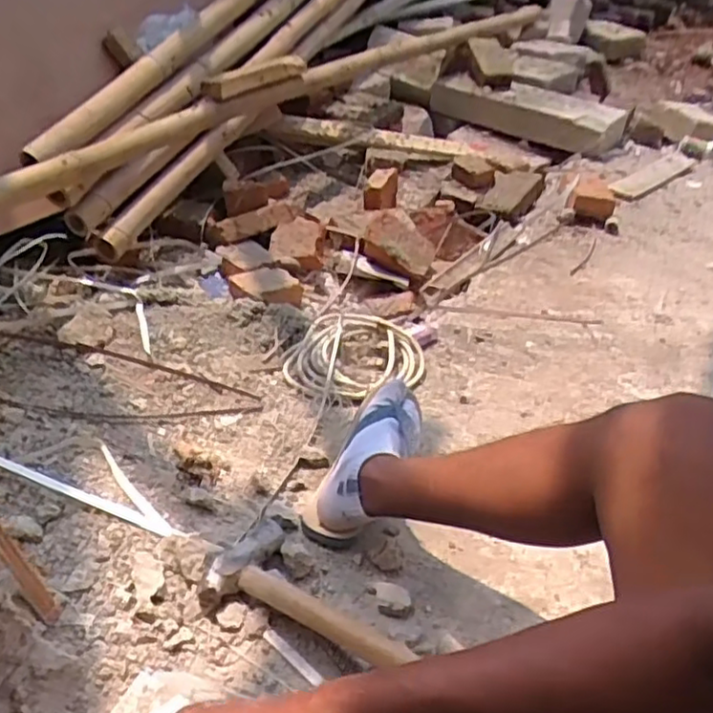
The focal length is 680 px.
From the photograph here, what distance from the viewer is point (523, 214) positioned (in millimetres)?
1740

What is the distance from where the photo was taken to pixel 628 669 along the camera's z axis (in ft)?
1.295

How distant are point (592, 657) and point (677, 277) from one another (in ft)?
4.094

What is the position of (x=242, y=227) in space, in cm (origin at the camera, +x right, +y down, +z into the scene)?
(-24.7, -27.8, 147.4)

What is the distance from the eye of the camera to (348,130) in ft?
6.379

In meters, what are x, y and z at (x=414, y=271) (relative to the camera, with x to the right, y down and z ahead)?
(0.128, -0.187, 1.511)

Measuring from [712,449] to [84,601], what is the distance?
0.652 meters

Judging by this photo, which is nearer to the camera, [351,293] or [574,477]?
[574,477]

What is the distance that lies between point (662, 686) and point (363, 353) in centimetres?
85.7

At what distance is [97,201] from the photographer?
4.446 feet

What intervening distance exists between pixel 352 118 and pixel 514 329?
3.223ft

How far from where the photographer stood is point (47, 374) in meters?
1.071

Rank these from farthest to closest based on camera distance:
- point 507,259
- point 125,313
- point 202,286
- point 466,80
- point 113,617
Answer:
1. point 466,80
2. point 507,259
3. point 202,286
4. point 125,313
5. point 113,617

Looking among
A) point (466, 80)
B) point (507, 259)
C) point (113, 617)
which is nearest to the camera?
point (113, 617)

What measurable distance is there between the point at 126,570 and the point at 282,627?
0.646 ft

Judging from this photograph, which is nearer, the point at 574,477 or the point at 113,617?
the point at 574,477

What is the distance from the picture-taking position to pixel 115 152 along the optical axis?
4.061ft

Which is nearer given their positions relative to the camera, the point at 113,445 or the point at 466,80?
the point at 113,445

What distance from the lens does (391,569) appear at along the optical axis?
815mm

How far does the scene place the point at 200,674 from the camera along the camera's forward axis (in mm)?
708

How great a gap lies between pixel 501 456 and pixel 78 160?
917 millimetres

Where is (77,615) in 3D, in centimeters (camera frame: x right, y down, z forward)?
(-30.3, 28.3, 74.3)

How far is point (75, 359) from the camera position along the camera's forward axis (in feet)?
3.593
